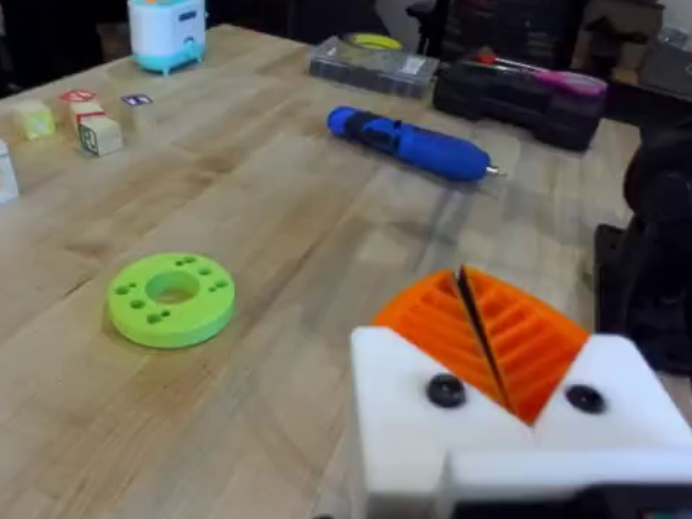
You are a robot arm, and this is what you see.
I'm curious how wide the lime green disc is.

8.6 cm

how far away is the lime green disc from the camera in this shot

40.4 cm

